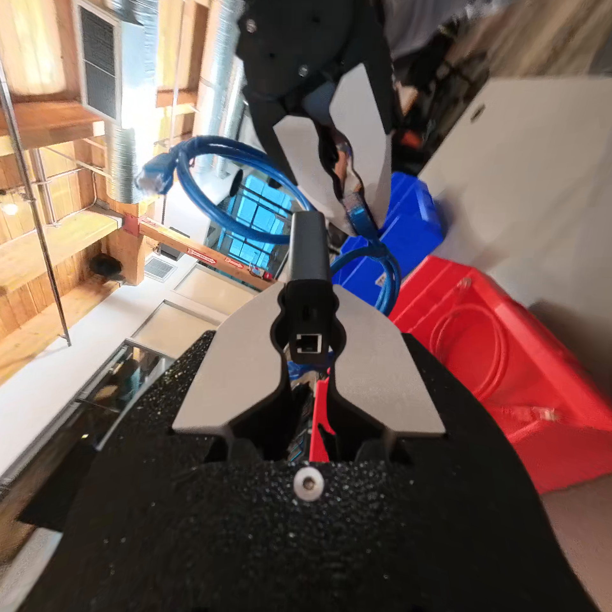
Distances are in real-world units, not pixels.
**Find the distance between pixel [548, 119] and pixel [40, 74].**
3.69 m

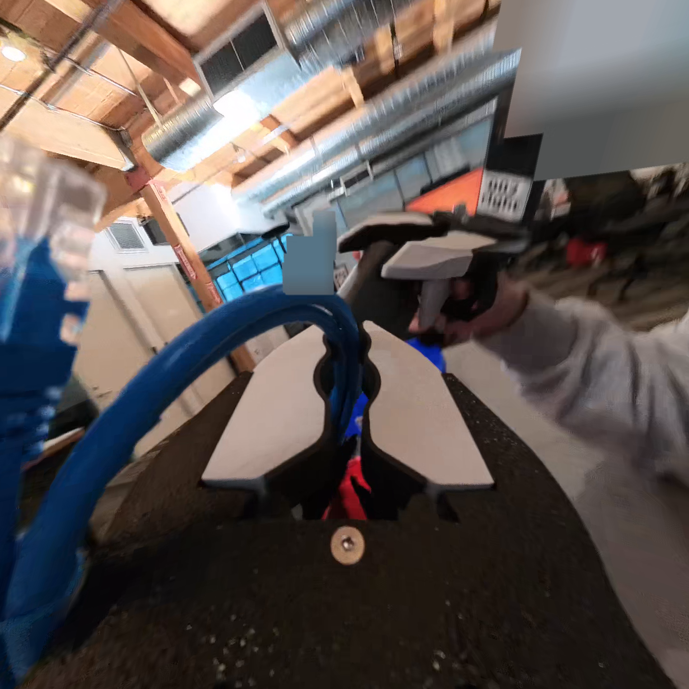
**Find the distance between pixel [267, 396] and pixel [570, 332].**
0.28 m

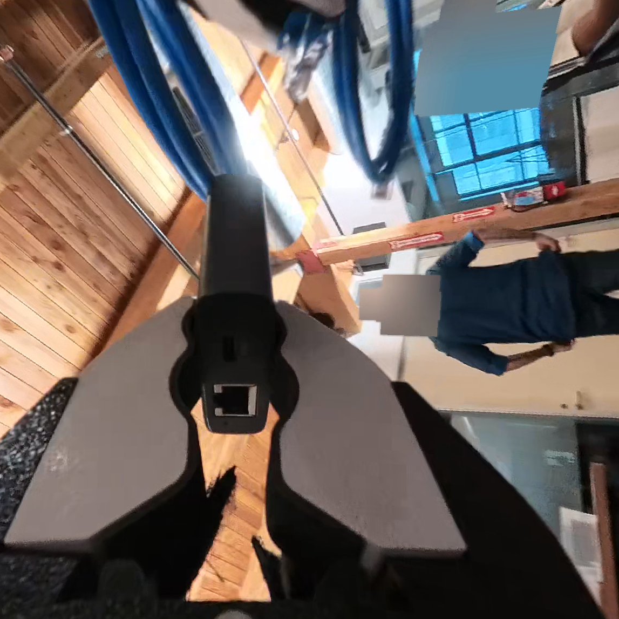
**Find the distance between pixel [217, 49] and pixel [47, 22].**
1.86 m

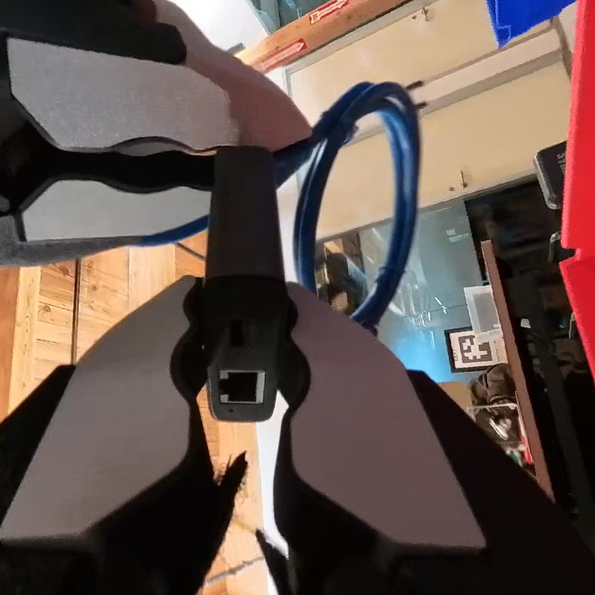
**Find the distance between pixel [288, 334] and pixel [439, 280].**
4.18 m

